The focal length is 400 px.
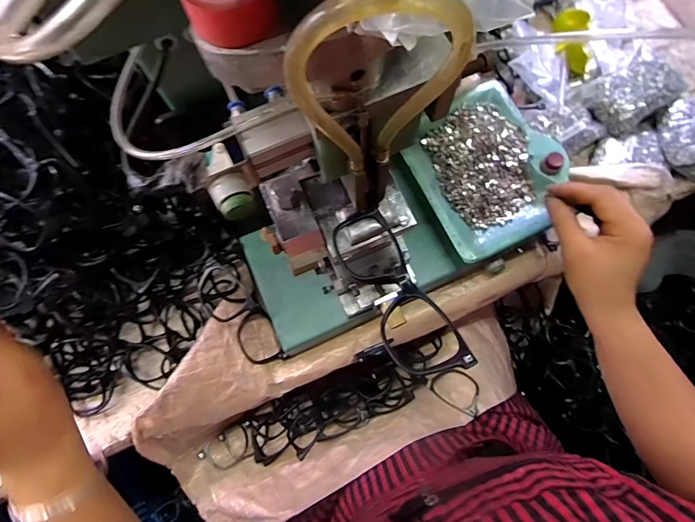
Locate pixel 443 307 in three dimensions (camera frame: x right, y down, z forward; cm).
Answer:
(11.4, 5.5, 46.8)

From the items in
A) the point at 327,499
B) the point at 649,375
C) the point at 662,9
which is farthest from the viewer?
the point at 662,9

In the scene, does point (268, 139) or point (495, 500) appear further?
point (495, 500)

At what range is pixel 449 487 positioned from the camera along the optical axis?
1.055 ft

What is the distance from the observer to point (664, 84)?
19.73 inches

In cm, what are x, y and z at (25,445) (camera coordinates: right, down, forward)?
(-20.9, 12.0, 25.8)

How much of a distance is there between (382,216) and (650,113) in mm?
437

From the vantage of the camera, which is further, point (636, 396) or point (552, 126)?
point (552, 126)

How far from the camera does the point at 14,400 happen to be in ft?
0.808

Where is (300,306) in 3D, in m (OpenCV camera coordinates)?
(-0.053, 0.050, 0.442)

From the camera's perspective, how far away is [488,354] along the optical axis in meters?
0.565

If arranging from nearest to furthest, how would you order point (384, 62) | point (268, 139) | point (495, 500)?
point (384, 62) < point (268, 139) < point (495, 500)

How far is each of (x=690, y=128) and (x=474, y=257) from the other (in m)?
0.338

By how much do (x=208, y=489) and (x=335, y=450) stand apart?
0.184m

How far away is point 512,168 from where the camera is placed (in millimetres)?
450

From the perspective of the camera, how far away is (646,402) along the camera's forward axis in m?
0.365

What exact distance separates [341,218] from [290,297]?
0.165 m

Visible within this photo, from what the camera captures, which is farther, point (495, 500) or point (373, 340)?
point (373, 340)

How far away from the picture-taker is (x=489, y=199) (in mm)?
438

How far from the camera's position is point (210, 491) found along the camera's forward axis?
530 millimetres

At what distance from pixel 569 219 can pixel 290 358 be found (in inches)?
12.70

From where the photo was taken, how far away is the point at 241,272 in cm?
48.0

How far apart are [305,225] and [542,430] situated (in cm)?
44.1
